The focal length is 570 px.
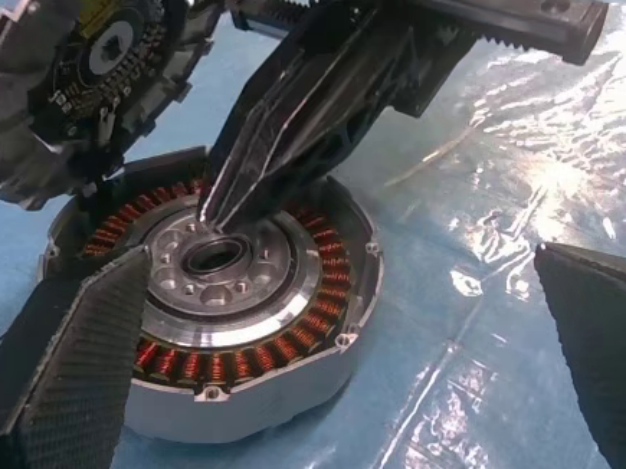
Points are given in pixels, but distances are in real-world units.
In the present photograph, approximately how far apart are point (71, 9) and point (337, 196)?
9.4 centimetres

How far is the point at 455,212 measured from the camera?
0.751 feet

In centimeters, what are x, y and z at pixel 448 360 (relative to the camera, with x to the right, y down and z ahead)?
(4.1, 3.9, 17.6)

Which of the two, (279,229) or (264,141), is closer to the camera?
(264,141)

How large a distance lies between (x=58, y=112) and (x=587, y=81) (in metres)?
0.30

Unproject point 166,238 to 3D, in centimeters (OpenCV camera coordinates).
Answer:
(-4.3, 0.1, 16.3)

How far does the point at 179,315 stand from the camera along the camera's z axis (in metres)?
0.14

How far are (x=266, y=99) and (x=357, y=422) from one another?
91 millimetres

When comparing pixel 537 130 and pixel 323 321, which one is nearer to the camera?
pixel 323 321

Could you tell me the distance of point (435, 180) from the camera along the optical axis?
0.798 feet

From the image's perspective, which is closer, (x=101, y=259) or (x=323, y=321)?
(x=101, y=259)

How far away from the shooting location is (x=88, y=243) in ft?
0.54

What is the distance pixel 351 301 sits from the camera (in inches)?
6.04

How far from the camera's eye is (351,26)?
15.0 cm

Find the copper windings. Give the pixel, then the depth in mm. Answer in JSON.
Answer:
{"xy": [252, 360], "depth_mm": 139}

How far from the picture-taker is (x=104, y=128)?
0.15 metres

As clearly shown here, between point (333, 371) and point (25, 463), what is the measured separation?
0.313 feet

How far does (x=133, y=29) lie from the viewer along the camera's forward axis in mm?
140
